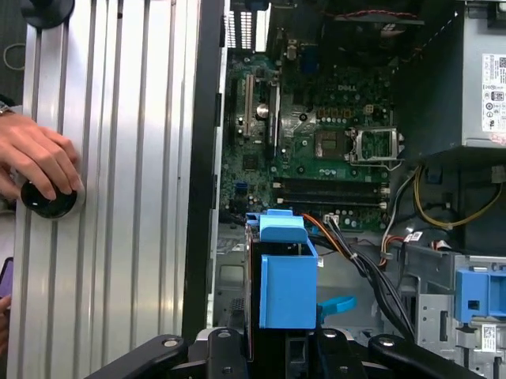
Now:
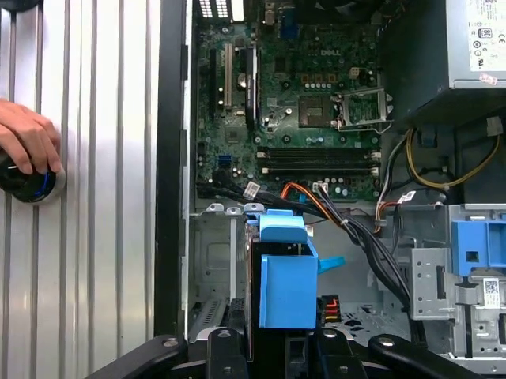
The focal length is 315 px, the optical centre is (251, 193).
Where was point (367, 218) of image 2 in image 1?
[372, 248]
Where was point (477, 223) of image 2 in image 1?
[479, 274]
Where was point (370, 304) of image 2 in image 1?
[371, 328]
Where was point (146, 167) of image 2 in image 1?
[164, 189]
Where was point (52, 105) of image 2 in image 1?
[74, 123]
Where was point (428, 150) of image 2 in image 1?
[434, 186]
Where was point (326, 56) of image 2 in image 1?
[342, 91]
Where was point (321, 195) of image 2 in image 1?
[332, 227]
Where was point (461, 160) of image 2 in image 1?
[464, 198]
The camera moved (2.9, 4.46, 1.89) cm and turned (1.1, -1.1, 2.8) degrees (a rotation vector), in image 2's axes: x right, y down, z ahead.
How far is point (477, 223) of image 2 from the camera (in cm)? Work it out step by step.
Match in image 1: (479, 274)
Lens distortion: small
Without the rotation = (479, 274) rotated by (-1.1, 1.1, -2.8) degrees = (493, 270)
Shift in y = 270 - 223 = 47 px
Pixels from centre = 270 - 193 = 77 px
Depth = (focal length × move down - pixels from centre × move ahead) / shift = (315 × 4.46 - 77 × 1.89) / 47 = (1404.9 - 145.53) / 47 = 1259.37 / 47 = 26.8 cm
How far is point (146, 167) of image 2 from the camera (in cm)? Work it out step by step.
Match in image 1: (164, 189)
Lens distortion: small
Without the rotation = (164, 189) rotated by (-1.1, 1.1, -2.8) degrees = (171, 199)
Shift in y = 199 - 167 = 32 px
Pixels from centre = 199 - 193 = 6 px
Depth = (focal length × move down - pixels from centre × move ahead) / shift = (315 × 4.46 - 6 × 1.89) / 32 = (1404.9 - 11.34) / 32 = 1393.56 / 32 = 43.5 cm
